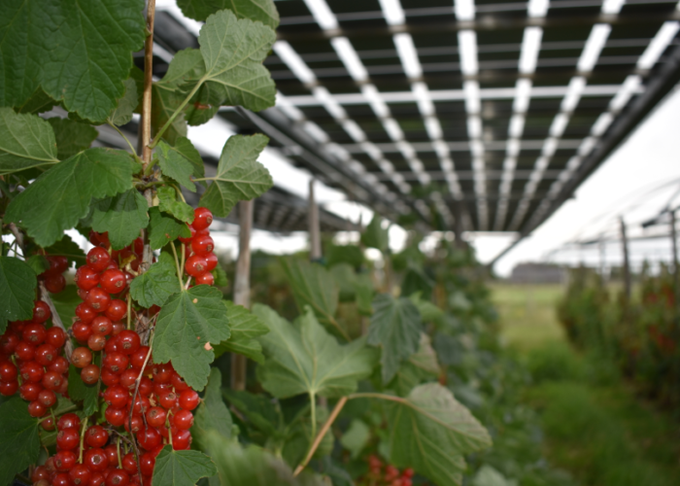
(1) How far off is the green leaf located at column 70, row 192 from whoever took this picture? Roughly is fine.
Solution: That's 9 inches.
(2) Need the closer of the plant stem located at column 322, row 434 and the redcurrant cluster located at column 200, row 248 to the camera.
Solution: The redcurrant cluster is closer to the camera.
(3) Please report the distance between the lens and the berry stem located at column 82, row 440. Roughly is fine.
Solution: The camera is 10 inches from the berry stem located at column 82, row 440.
